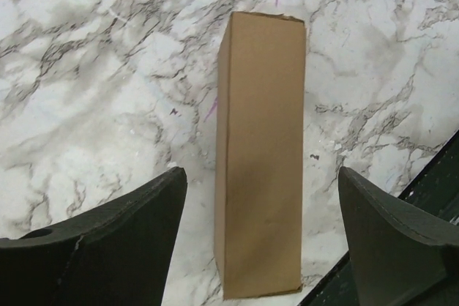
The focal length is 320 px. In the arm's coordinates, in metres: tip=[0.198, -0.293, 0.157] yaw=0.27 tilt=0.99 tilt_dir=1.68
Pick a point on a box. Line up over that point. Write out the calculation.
Box: at (261, 56)
Spot straight below the gripper: (245, 171)
Offset right in the picture ≈ 0.010 m
Offset up in the picture ≈ 0.073 m
Picture right, in the arm's axes = (cos(yaw), sin(yaw)) = (cos(0.27), sin(0.27)) = (0.964, 0.267)
Picture up, in the arm's axes = (-sin(yaw), cos(yaw)) = (-0.267, 0.964)
Move = offset right × picture right + offset up × picture up = 0.010 × (0.964, 0.267) + 0.073 × (-0.267, 0.964) = (-0.010, 0.073) m
Target = tip + move = (0.198, -0.293) + (-0.010, 0.073) = (0.188, -0.220) m
Length of the move = √((-0.010)² + 0.073²) = 0.074 m
Lined up before moving (within 0.02 m)? 0.074 ≥ 0.02, so no
